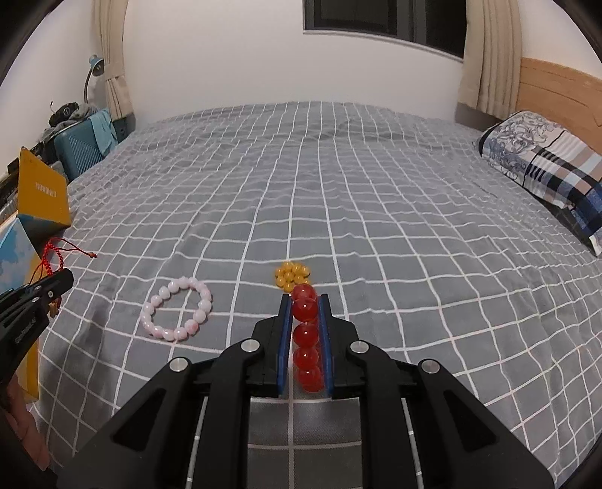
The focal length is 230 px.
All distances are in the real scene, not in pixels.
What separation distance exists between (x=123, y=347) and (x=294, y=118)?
2.789 ft

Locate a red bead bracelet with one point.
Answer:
(306, 335)

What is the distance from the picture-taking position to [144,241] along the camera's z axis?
0.870 ft

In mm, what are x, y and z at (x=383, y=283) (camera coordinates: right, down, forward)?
(74, 37, 217)

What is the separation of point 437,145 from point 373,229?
634mm

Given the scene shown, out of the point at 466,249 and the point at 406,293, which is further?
the point at 466,249

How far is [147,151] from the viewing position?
0.695m

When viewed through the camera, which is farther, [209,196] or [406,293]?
[209,196]

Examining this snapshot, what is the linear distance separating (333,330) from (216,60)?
1191mm

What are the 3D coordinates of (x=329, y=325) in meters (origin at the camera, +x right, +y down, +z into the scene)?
(0.009, 0.034, 0.094)

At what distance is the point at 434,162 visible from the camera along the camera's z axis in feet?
1.833

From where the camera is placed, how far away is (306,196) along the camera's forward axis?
0.365 metres

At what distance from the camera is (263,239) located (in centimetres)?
27.3

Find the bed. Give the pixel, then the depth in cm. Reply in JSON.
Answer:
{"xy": [376, 211], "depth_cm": 33.7}

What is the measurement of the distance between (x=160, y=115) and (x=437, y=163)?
50.25 inches

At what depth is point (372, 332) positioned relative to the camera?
0.579ft

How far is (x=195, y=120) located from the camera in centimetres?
83.8

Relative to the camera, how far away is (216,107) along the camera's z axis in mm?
910

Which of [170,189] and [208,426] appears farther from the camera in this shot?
[170,189]

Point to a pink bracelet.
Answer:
(177, 314)
